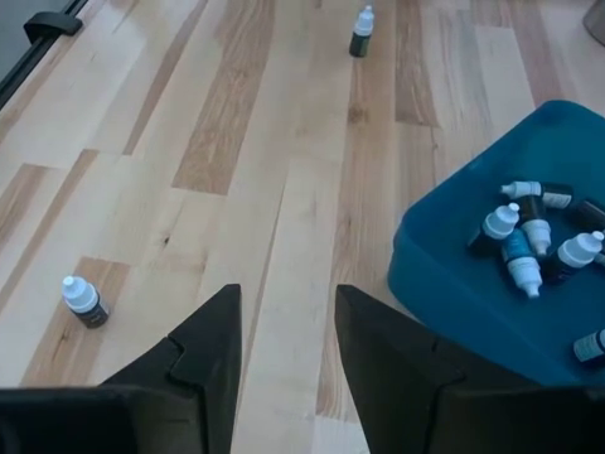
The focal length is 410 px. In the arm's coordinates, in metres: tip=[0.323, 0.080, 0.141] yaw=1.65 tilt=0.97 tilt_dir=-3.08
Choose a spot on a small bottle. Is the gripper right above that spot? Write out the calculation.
Small bottle: pixel (81, 296)
Spot straight below the gripper: (260, 415)
Gap right in the image ≈ -0.106 m
Gap up in the image ≈ 0.058 m
Image right, in the arm's axes = (cos(yaw), sin(yaw)) = (cos(1.65), sin(1.65)) = (-0.079, 0.997)
Image up, in the arm's axes = (-sin(yaw), cos(yaw)) = (-0.997, -0.079)
Move = gap right · image right + gap up · image up = -0.106 · (-0.079, 0.997) + 0.058 · (-0.997, -0.079) = (-0.049, -0.110) m
Target = tip + move = (0.323, 0.080) + (-0.049, -0.110) = (0.274, -0.030) m
Distance to move = √((-0.049)² + (-0.110)²) = 0.120 m
Lined up (within 0.02 m)? 0.120 ≥ 0.02, so no
